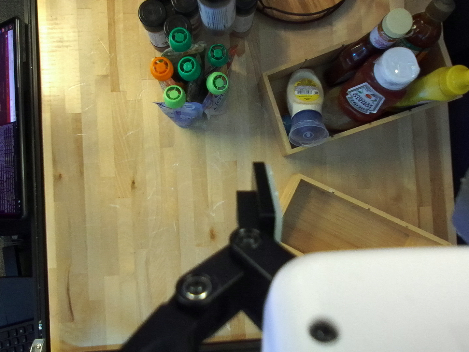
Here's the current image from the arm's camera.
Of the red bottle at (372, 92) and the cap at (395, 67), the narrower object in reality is the cap.
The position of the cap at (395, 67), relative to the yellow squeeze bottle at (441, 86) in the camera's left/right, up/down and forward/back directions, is 7.8 centimeters to the left, 1.6 centimeters up and 3.1 centimeters back.
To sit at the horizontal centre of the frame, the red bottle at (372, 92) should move left.
